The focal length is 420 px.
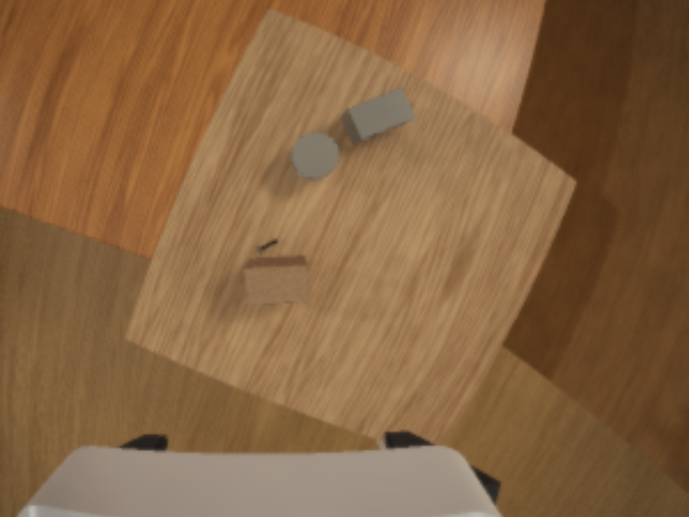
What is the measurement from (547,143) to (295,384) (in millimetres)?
809

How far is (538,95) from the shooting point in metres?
0.996

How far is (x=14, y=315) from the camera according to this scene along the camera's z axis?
1.128 meters

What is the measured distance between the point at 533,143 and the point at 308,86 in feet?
2.447

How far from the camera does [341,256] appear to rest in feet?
1.534

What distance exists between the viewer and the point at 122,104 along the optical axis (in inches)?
15.98

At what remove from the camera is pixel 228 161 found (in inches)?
17.09

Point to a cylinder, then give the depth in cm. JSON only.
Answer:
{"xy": [315, 155], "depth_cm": 40.0}

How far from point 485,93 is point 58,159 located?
51.0 cm

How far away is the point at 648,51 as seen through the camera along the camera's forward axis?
60.0 centimetres

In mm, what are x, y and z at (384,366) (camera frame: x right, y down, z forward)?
(50, 129, 496)

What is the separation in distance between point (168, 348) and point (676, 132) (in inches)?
31.99

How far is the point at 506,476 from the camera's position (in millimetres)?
1506

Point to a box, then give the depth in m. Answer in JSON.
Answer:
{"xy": [276, 281], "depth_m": 0.394}

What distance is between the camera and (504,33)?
1.495ft

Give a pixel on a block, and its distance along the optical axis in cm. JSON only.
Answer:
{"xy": [377, 116], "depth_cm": 39.8}

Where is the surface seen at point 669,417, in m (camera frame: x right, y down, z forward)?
(0.422, 0.187, 0.400)
